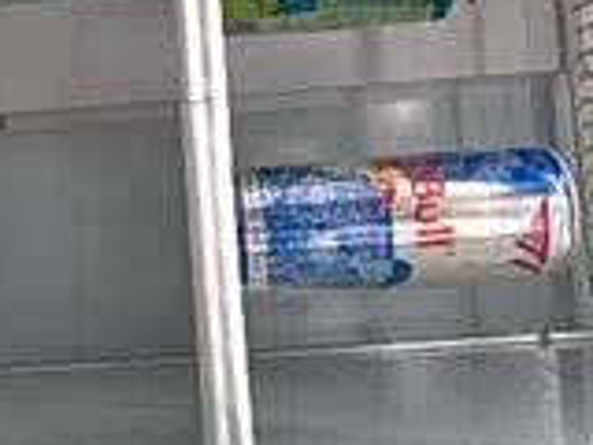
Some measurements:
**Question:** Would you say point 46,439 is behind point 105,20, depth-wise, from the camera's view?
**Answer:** no

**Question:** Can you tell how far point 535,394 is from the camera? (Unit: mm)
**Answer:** 447 mm

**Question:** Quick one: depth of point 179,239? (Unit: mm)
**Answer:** 599 mm

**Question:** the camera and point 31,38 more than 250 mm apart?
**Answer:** yes

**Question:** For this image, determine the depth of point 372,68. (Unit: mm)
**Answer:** 611 mm

